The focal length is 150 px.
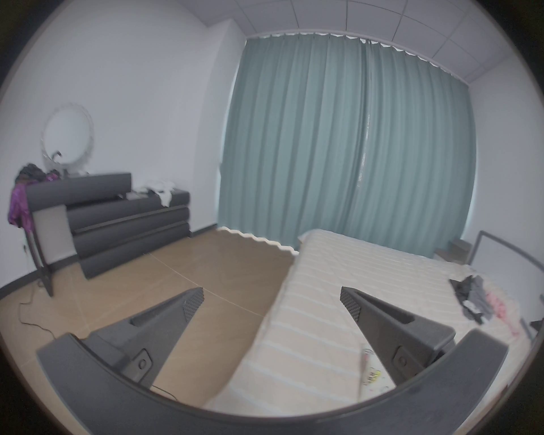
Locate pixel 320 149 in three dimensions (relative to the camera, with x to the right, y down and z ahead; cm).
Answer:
(50.4, -71.0, 140.3)

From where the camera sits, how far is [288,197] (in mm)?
1648

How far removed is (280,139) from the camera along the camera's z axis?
1.511 m

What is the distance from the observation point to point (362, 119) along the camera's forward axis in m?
1.185

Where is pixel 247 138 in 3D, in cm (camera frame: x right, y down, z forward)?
(-28.8, -95.1, 162.3)

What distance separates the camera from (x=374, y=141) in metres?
1.202

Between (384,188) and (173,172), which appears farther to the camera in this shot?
(173,172)

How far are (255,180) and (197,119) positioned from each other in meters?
0.947

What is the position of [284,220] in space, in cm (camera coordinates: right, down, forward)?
(15.1, 2.7, 172.8)

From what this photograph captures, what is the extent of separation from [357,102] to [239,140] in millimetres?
1410

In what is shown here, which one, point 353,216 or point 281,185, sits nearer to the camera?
point 353,216

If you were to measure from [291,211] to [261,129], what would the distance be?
40.38 inches

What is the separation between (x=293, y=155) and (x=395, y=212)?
1.279 metres

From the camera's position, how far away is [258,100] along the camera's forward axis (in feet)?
4.828

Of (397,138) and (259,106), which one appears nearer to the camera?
(397,138)

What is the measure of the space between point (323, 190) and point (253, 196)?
81.8 cm

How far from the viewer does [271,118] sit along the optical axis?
58.45 inches

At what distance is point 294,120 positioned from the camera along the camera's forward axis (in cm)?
141.9

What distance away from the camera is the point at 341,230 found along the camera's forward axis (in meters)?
1.505

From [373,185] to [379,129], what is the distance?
0.600m

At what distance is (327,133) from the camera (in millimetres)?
1338
